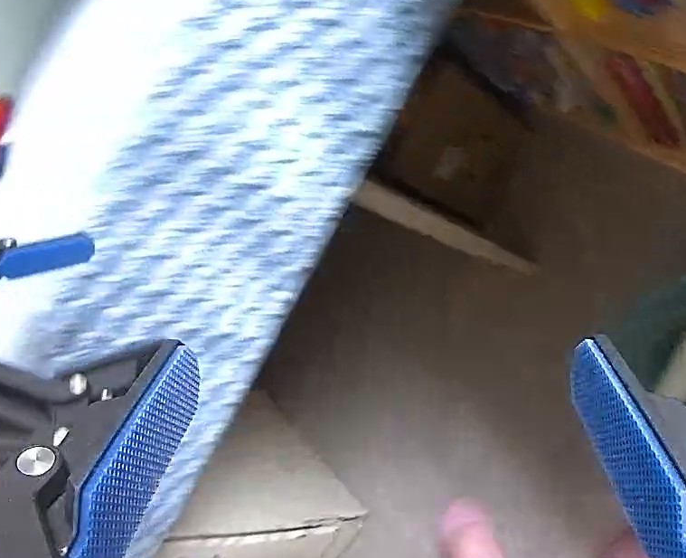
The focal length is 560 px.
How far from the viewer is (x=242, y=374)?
459 millimetres

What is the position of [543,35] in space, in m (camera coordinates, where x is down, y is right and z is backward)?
(-0.320, 0.267, -0.653)

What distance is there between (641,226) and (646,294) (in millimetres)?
111

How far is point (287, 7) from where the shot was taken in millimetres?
318

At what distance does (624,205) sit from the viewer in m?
0.812

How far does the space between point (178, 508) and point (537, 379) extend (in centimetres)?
59.7

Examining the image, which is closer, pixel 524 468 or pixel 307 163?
pixel 307 163

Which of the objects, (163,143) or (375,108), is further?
(375,108)

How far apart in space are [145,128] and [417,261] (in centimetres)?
82.3

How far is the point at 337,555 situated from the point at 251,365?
2.462 ft

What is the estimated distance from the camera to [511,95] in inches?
37.04

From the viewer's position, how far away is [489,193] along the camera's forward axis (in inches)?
38.03

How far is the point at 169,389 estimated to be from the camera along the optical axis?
10.4 centimetres

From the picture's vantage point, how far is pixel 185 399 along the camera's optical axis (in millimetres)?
111

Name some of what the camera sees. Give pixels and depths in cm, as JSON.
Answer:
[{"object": "cushion", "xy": [241, 64], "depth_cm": 32.3}, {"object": "pale box", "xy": [259, 507], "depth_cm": 90.1}]

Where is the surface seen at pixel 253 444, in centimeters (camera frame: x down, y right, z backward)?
(33.5, -18.1, -107.6)

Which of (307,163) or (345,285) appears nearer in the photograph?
(307,163)

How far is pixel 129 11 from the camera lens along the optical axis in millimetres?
372
